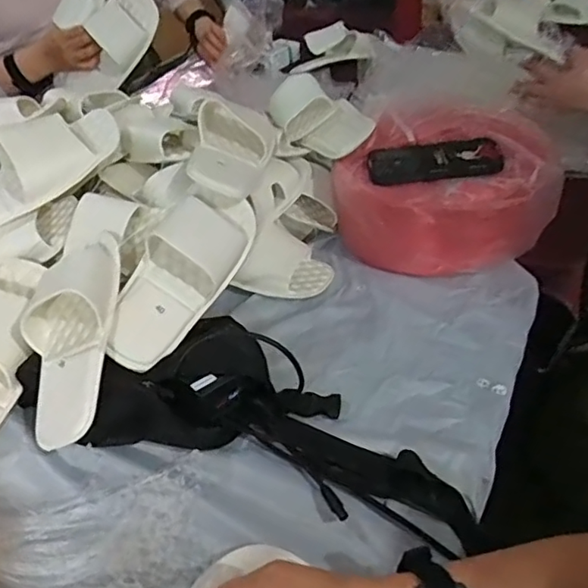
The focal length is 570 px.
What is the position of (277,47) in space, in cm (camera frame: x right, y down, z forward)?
(-4.2, -62.9, 145.1)

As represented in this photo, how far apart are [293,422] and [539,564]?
25.1 cm

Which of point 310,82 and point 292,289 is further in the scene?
point 310,82

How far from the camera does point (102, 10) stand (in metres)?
1.043

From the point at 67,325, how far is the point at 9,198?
201 mm

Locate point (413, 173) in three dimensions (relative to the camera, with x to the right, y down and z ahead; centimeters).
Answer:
(15.1, -15.2, 71.9)

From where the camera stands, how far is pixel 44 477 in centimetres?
54.3

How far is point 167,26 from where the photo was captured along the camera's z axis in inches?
57.68

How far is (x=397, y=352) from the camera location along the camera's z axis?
647 millimetres

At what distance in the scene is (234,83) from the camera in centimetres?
133.9

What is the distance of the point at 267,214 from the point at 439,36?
71.1 cm

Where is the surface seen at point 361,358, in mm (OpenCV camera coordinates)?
(76, 73, 640)

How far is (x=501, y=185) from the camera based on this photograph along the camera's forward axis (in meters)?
0.686

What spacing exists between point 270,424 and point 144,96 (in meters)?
1.090

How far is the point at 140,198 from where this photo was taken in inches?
28.35

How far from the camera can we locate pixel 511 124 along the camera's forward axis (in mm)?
741

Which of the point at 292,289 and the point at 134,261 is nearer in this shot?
the point at 134,261

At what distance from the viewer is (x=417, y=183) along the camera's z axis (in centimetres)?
69.2

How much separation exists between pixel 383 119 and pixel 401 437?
1.472ft

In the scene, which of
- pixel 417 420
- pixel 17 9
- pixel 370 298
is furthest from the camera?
pixel 17 9

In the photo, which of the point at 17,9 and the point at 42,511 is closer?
the point at 42,511

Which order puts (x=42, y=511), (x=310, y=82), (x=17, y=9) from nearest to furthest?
(x=42, y=511) → (x=310, y=82) → (x=17, y=9)

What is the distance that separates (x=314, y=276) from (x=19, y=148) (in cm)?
39.3
